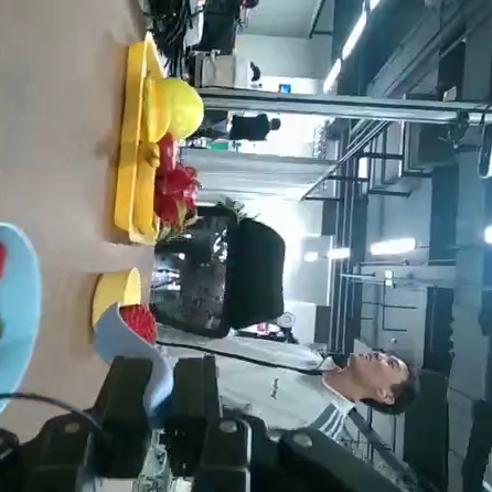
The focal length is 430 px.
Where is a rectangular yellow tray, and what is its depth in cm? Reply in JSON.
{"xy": [140, 177], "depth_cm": 69.4}
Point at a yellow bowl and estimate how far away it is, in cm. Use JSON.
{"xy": [120, 287], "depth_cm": 57.5}
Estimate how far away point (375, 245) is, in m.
5.439
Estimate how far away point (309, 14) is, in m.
5.966
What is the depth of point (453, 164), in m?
5.102
